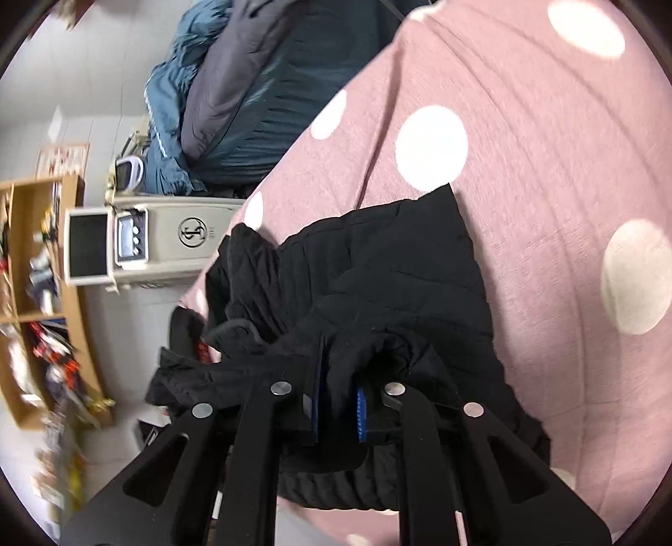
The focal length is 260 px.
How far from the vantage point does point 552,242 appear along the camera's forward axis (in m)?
0.147

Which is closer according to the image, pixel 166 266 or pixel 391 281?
pixel 391 281

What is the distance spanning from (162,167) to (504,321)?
5.020 ft

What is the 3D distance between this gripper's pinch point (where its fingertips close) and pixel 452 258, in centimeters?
9.3

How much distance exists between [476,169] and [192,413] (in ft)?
0.817

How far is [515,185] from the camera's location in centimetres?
16.4

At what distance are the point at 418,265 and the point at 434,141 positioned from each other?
0.454 ft

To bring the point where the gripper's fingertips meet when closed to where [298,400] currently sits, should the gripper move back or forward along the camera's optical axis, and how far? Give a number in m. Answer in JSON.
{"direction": "back", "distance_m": 0.053}

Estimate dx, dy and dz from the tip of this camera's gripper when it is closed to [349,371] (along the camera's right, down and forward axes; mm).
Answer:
(4, -2, -43)

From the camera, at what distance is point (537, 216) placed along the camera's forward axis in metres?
0.154

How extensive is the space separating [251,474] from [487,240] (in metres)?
0.222

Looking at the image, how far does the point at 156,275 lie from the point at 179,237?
219mm

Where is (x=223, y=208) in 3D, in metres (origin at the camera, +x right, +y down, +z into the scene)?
(-0.585, -0.349, 1.256)

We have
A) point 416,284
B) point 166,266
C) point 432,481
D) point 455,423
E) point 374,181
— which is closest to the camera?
point 432,481

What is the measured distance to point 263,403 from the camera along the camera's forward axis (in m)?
0.071

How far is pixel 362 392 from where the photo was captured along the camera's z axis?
7.8 centimetres

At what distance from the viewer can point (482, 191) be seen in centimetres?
18.7

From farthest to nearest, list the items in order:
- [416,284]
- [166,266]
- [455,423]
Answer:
1. [166,266]
2. [416,284]
3. [455,423]

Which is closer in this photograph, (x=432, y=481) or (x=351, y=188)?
(x=432, y=481)

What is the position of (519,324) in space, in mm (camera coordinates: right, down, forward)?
(155, 42, 173)

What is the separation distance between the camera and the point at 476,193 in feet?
0.629

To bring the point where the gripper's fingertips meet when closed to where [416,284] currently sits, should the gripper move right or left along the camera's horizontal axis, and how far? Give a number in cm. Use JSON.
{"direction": "right", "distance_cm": 5.2}

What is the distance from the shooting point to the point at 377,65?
0.242 m

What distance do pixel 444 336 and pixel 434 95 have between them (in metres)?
0.228

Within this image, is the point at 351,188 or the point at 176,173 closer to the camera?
the point at 351,188

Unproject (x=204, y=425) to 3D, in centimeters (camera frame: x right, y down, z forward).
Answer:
(-3.7, 4.4, 5.9)

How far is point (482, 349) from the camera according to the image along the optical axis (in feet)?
0.436
